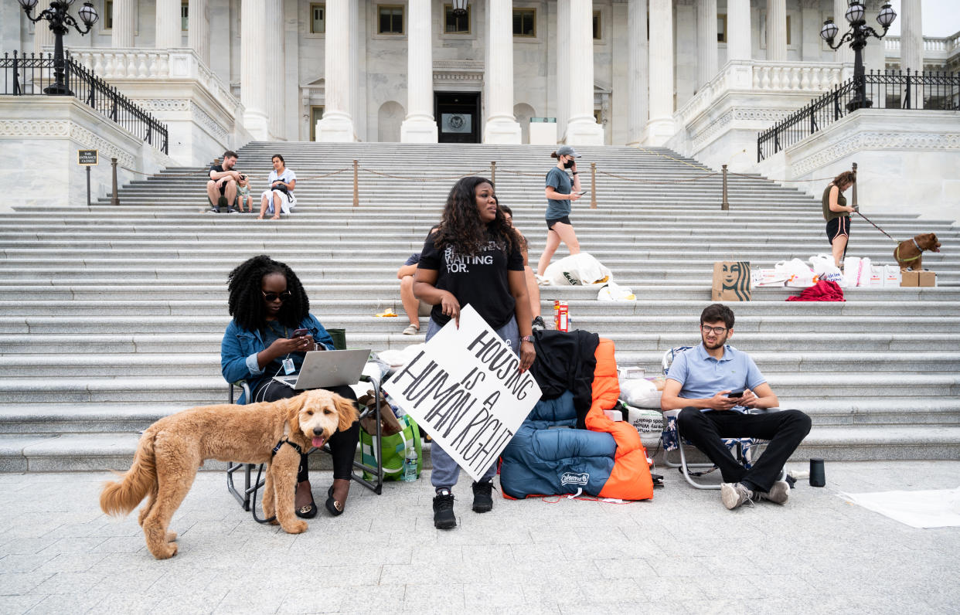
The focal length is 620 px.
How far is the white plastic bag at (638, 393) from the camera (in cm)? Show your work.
Edges: (620, 393), (662, 393)
Physical span: about 34.3 cm
Span in pixels = 662 - 620 = 42 px
Distance from the camera = focal length * physical span / span in pixels = 620 * 34.3 / 42 = 506.3 cm
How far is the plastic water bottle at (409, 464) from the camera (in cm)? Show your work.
Edges: (412, 446), (410, 482)
Physical span: about 27.4 cm
Span in pixels = sqrt((412 - 410)^2 + (482 - 446)^2) = 36 px
Distance from the camera = focal length * physical span / span in pixels = 620 * 27.4 / 36 = 471.9 cm
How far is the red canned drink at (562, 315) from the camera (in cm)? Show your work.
Edges: (561, 300), (562, 331)
Physical span: about 30.9 cm
Span in pixels = sqrt((562 - 561)^2 + (331 - 300)^2) = 31 px
Distance from the camera = focal length * physical span / span in pixels = 620 * 30.9 / 31 = 618.0 cm
